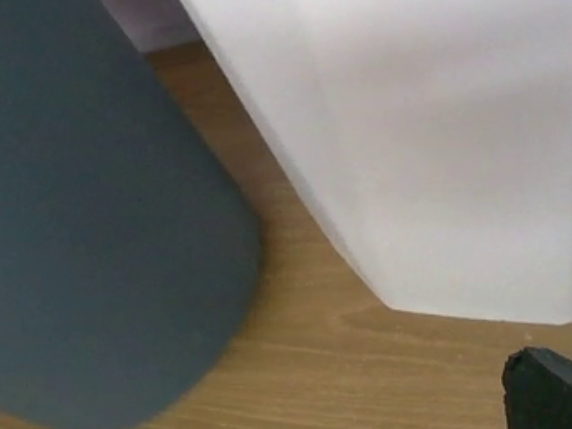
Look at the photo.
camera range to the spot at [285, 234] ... 0.415 m
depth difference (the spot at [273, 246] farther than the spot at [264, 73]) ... 0.200 m
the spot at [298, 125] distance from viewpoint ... 0.236 m
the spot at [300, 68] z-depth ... 0.205 m
